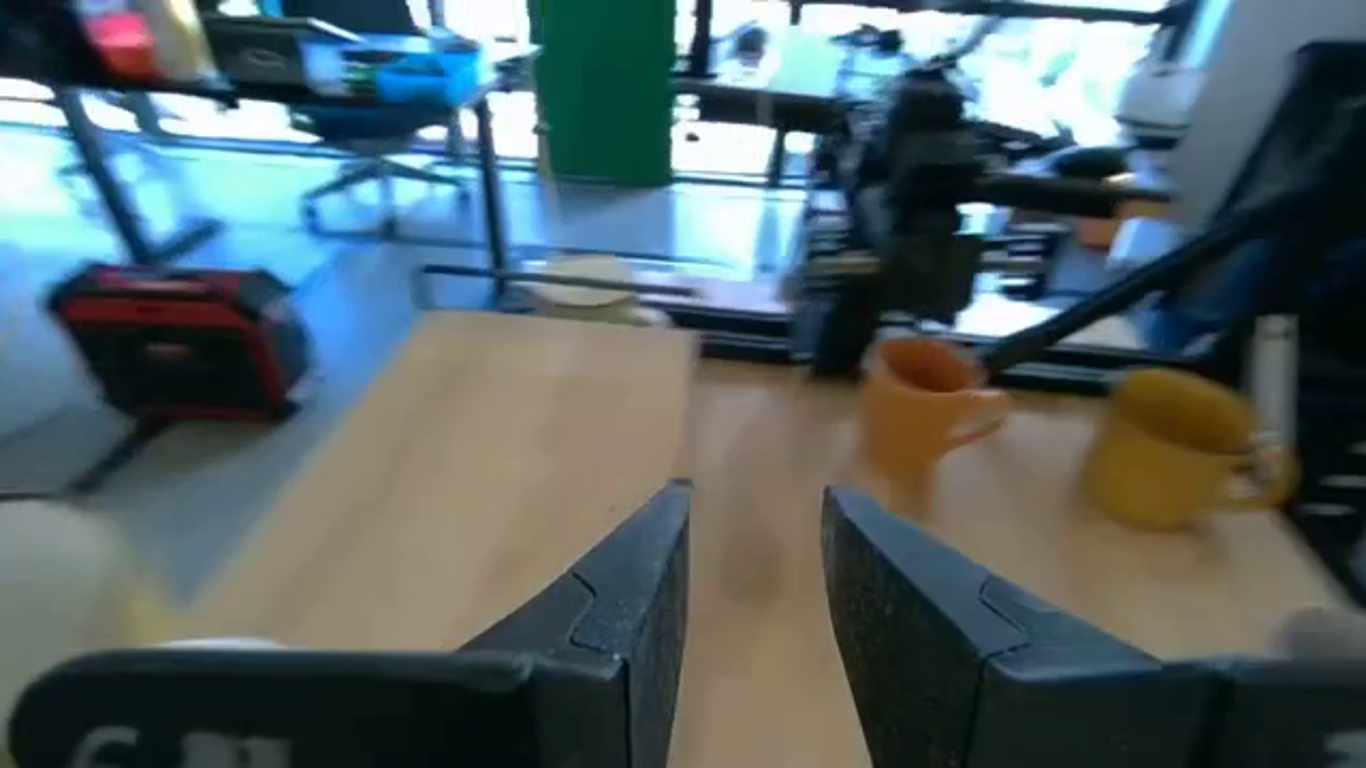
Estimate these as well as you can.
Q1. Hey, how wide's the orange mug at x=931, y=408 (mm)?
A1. 112

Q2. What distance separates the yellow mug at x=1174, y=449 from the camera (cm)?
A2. 52.2

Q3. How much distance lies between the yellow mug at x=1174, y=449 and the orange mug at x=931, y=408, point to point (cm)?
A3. 18.2

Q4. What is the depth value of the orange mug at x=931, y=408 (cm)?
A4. 54.8

